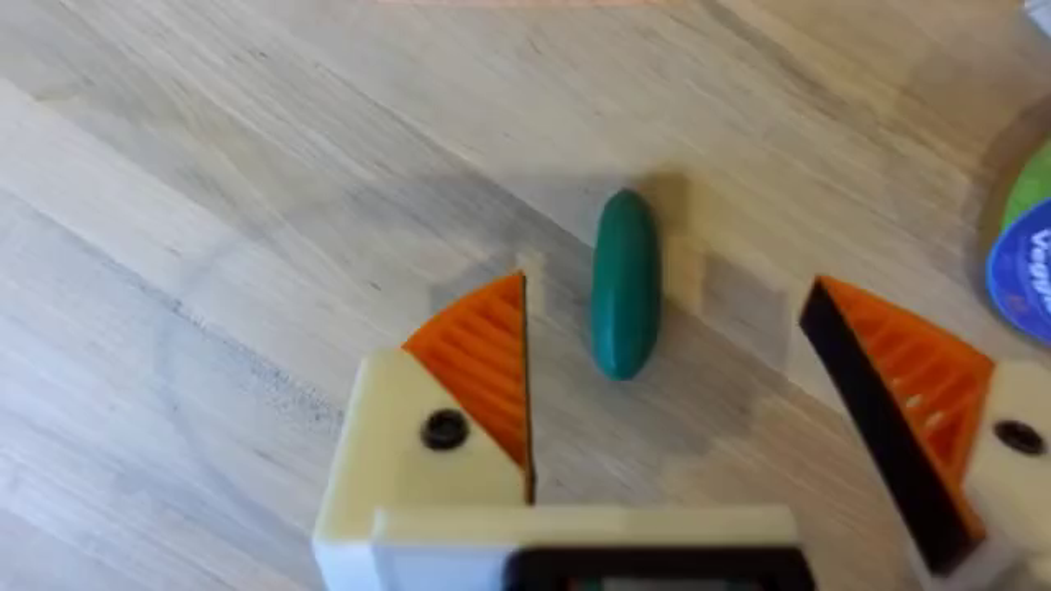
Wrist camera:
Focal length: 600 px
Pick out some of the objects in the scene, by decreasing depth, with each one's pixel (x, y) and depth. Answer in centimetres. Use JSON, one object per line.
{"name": "green toy cucumber", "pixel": [626, 291], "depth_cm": 28.0}
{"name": "blue and green container", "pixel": [1018, 261], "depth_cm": 27.9}

